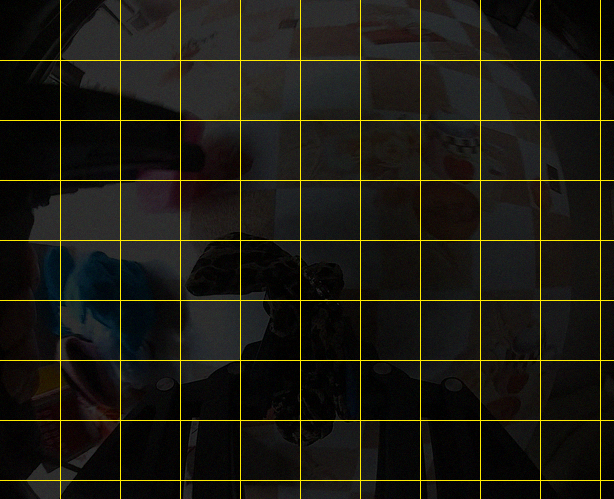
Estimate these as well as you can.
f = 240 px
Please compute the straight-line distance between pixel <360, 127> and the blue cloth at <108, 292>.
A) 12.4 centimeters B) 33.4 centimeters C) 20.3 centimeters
C) 20.3 centimeters

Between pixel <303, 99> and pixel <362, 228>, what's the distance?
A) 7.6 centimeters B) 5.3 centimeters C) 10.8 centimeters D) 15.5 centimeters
C) 10.8 centimeters

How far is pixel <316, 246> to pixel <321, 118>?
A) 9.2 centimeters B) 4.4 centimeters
A) 9.2 centimeters

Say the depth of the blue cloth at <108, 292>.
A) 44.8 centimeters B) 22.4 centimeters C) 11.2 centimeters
C) 11.2 centimeters

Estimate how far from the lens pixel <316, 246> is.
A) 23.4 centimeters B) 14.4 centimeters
B) 14.4 centimeters

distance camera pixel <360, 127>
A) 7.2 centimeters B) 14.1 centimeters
B) 14.1 centimeters

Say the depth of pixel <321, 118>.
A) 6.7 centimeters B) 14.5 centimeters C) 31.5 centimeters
B) 14.5 centimeters

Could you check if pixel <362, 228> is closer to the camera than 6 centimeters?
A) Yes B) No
B) No

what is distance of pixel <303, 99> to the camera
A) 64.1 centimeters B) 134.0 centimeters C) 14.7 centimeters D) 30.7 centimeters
C) 14.7 centimeters

